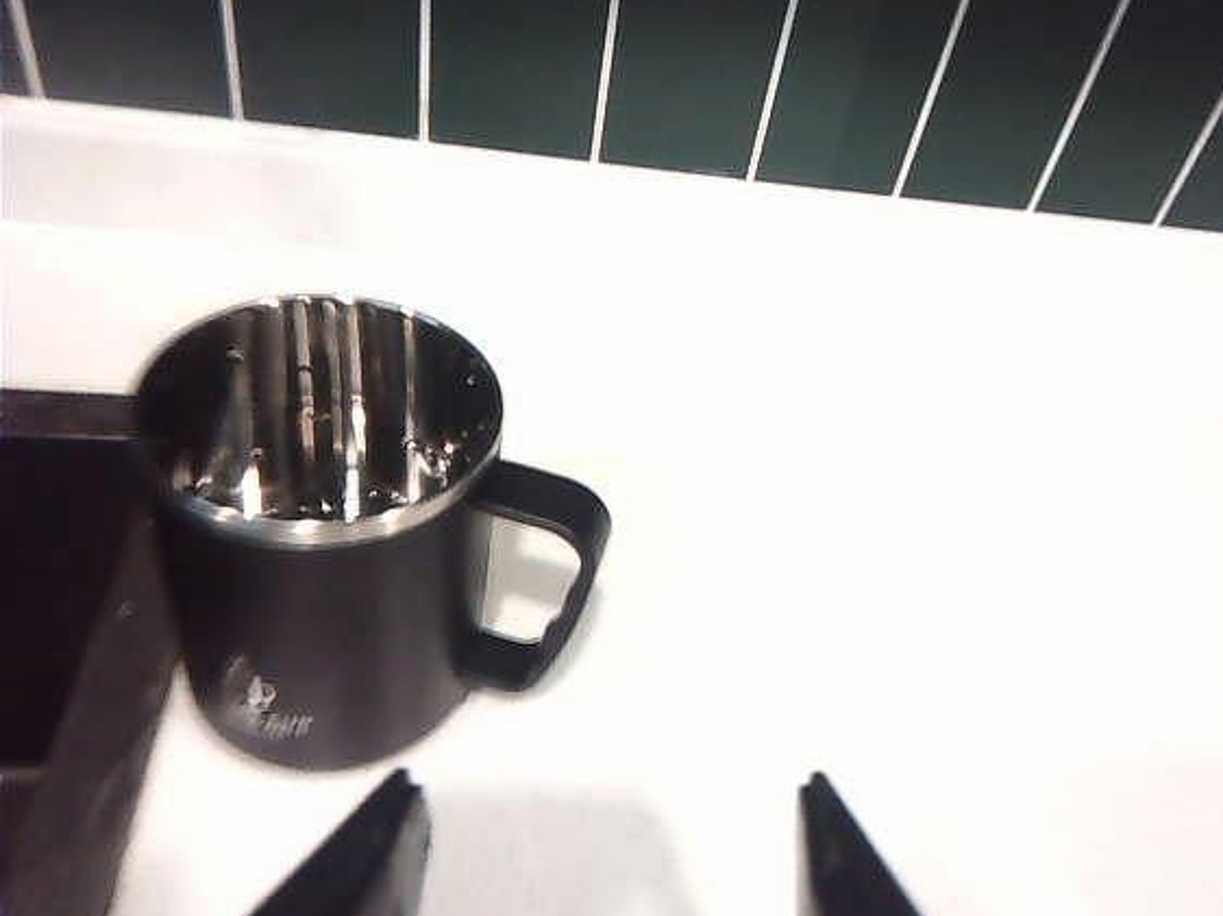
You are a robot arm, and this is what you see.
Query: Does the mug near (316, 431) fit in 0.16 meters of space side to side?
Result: Yes
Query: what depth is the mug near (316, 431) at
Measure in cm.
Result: 29.0 centimeters
